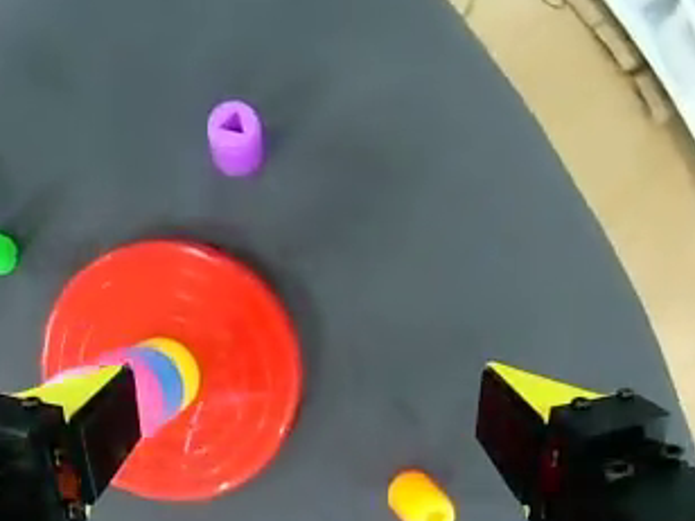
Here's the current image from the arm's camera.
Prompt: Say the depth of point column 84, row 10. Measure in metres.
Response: Approximately 0.308 m.

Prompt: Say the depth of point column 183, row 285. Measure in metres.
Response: Approximately 0.280 m.

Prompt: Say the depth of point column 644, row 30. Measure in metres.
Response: Approximately 1.071 m.

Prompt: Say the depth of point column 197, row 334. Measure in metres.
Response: Approximately 0.277 m.

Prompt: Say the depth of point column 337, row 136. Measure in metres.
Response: Approximately 0.328 m.

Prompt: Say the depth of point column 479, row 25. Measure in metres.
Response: Approximately 1.170 m.

